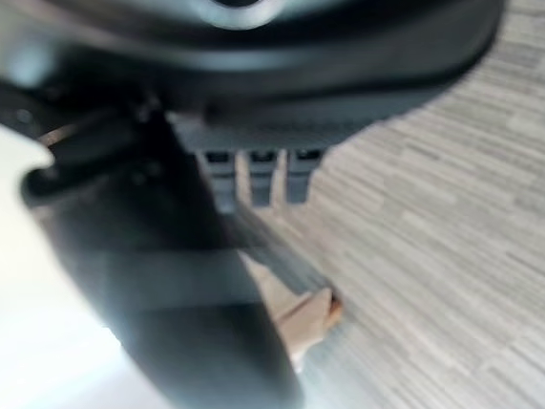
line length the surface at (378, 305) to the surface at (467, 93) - 63.3 cm
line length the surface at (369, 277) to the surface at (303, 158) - 87.9 cm
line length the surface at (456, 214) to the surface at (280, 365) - 75.8 cm
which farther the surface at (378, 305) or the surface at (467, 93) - the surface at (378, 305)
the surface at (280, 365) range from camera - 7.9 cm
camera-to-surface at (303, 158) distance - 14.5 cm
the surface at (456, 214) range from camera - 70.0 cm
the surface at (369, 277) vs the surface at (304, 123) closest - the surface at (304, 123)
